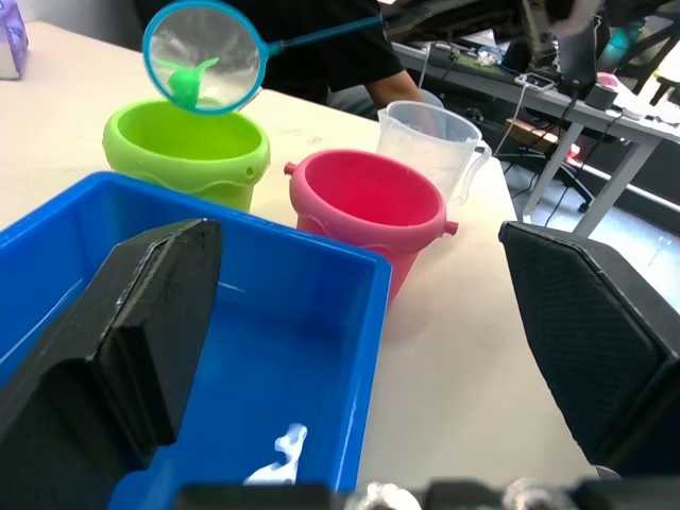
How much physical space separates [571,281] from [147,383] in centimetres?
7.2

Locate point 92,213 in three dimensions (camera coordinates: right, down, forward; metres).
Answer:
(-0.148, -0.024, 0.249)

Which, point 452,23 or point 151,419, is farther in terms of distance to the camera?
point 452,23

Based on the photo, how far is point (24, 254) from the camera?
21.0 centimetres

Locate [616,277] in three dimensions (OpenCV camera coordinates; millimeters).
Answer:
(43, 4, 65)

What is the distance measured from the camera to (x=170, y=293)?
6.7 cm

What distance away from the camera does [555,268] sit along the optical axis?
0.256ft

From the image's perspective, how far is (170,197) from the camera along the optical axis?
251 millimetres

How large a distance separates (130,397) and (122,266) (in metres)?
0.02

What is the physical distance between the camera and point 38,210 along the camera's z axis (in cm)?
22.0

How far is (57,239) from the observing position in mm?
229

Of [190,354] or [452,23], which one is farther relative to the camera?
[452,23]

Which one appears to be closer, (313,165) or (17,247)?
(17,247)

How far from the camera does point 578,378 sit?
0.235 feet

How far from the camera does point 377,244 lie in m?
0.26

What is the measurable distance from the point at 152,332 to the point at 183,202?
20.4 centimetres

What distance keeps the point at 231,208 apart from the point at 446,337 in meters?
0.19

